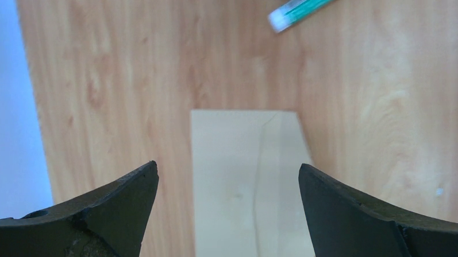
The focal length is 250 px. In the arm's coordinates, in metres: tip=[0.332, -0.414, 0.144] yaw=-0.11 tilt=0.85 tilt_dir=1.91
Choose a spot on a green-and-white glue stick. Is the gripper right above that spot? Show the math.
Green-and-white glue stick: at (291, 11)
Spot straight below the gripper: (282, 141)
Error right in the image ≈ 0.009 m
Error up in the image ≈ 0.123 m
Image right, in the arm's axes = (cos(yaw), sin(yaw)) = (cos(-0.11), sin(-0.11)) = (0.994, -0.110)
Image up, in the arm's axes = (-sin(yaw), cos(yaw)) = (0.110, 0.994)
Move = error right × image right + error up × image up = 0.009 × (0.994, -0.110) + 0.123 × (0.110, 0.994) = (0.022, 0.121) m
Goal = tip + move = (0.332, -0.414) + (0.022, 0.121) = (0.354, -0.293) m
Length of the move = √(0.022² + 0.121²) = 0.123 m
Lined up (within 0.02 m)? 0.123 ≥ 0.02, so no
